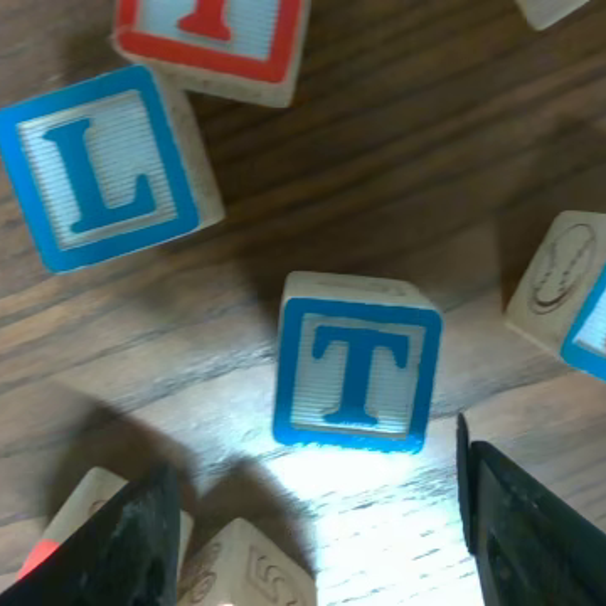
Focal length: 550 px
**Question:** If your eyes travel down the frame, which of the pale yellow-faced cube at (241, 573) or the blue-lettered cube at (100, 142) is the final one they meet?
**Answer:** the pale yellow-faced cube

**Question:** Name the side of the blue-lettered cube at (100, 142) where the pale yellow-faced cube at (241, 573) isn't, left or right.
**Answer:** left

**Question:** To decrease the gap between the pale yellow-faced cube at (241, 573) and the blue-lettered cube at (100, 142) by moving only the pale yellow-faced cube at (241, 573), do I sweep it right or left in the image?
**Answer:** left

